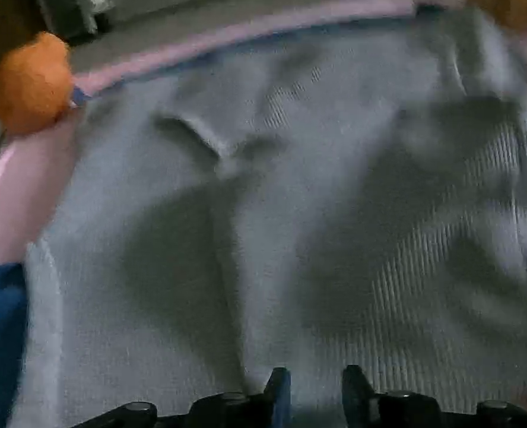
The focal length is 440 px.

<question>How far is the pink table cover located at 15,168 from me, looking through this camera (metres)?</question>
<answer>0.391 metres</answer>
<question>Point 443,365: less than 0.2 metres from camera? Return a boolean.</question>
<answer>true</answer>
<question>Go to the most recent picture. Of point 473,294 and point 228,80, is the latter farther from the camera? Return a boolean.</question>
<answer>true</answer>
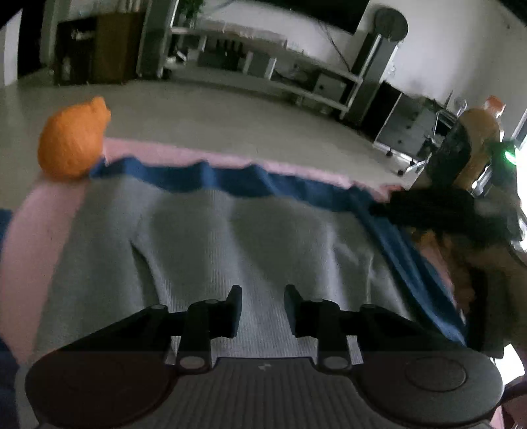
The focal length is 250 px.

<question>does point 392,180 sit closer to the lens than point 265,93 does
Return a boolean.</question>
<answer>true</answer>
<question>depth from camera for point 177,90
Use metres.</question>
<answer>1.524 metres</answer>
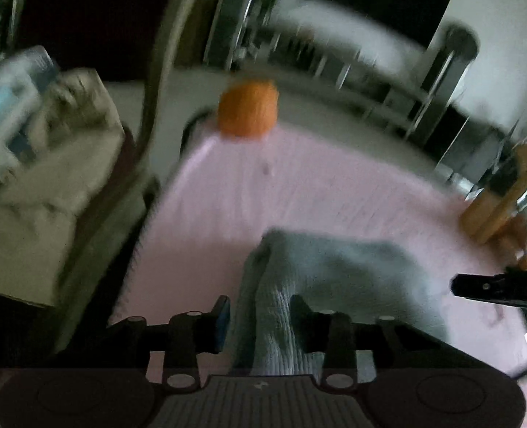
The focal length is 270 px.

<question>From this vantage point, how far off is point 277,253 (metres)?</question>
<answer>0.192 metres</answer>
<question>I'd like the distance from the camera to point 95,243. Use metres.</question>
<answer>0.205 metres</answer>
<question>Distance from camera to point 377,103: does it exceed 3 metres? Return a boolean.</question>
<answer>false</answer>
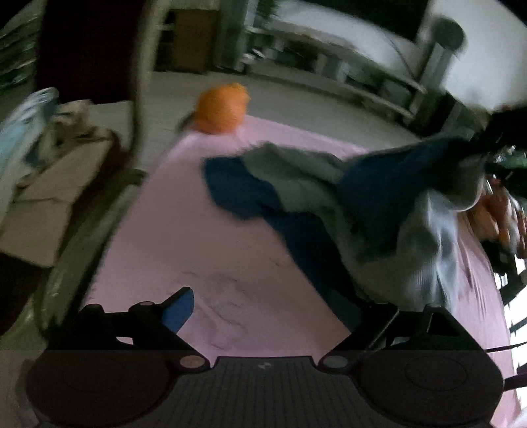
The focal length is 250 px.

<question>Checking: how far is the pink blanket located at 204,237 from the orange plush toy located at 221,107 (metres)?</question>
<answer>0.241 metres</answer>
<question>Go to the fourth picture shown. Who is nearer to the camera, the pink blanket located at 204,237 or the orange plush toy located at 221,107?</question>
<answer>the pink blanket</answer>
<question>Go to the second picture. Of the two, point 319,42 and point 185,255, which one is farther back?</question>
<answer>point 319,42</answer>
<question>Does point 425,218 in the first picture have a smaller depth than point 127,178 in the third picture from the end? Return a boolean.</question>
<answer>true</answer>
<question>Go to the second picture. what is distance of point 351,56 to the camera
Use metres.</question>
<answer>1.690 metres</answer>
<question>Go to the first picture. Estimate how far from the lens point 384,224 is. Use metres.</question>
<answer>0.211 metres</answer>
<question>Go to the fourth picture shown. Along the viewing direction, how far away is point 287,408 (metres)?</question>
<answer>0.044 metres</answer>
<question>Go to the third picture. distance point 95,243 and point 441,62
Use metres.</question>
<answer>2.573 metres</answer>
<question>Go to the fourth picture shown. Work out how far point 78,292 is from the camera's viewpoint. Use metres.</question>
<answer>0.207 metres</answer>
